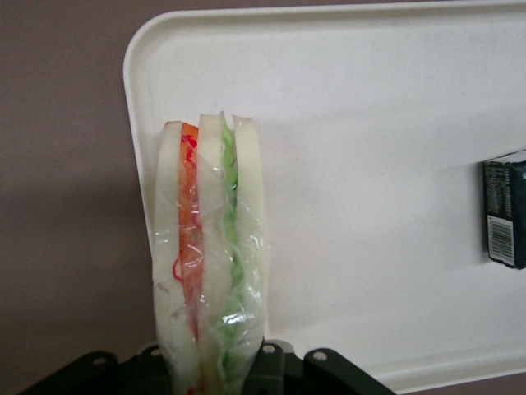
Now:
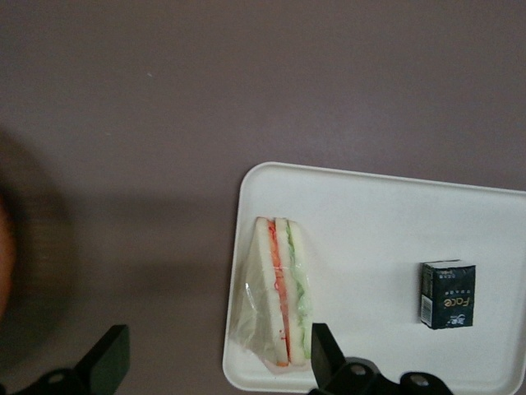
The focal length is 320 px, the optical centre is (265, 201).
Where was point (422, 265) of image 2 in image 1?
[481, 166]
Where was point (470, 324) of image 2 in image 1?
out of view
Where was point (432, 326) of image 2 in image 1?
[516, 264]
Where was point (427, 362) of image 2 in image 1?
[505, 319]
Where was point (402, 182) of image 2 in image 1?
[428, 19]
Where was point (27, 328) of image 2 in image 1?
out of view
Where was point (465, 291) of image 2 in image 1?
out of view
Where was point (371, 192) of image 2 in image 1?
[374, 48]
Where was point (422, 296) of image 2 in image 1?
[487, 218]
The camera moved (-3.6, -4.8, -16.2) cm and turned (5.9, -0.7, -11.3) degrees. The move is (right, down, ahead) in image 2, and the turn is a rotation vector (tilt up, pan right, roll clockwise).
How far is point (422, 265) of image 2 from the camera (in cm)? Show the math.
In image 1: (481, 166)
Lens distortion: small
With the camera's turn undone = (481, 166) rotated by (-5.9, 0.7, 11.3) degrees = (486, 242)
Shift in x = 486 - 422 = 64 px
Pixels from centre = 486 - 265 = 221 px
Depth = (focal length · move right - pixels from centre · move ahead) / shift = (320 · (-3.6) - 221 · (-16.2)) / 64 = (-1152 - (-3580.2)) / 64 = 2428.2 / 64 = 37.9 cm
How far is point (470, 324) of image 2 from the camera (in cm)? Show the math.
In image 1: out of view, so can't triangulate
Depth by eye ≈ 36.8 cm
